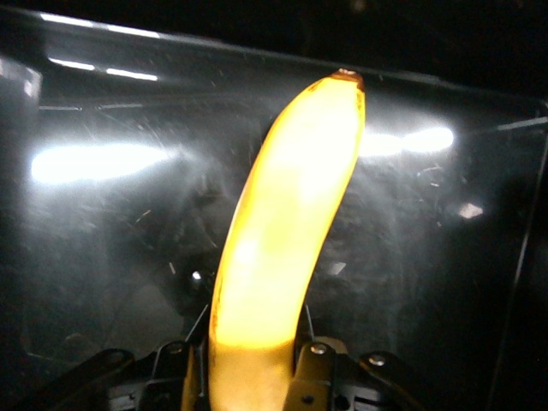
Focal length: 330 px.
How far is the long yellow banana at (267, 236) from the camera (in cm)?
11.6
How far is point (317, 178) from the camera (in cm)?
11.2
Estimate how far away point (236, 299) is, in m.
0.12
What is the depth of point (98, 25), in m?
0.15
